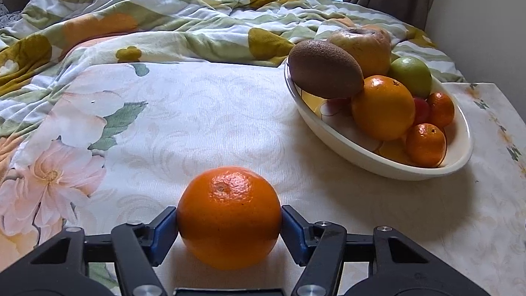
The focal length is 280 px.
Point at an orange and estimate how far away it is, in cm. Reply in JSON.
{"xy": [228, 208], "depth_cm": 12.2}
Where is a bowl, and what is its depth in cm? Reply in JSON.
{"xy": [460, 143], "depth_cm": 18.9}
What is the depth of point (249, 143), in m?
0.215
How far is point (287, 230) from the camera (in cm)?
12.7
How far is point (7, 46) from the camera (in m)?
0.634
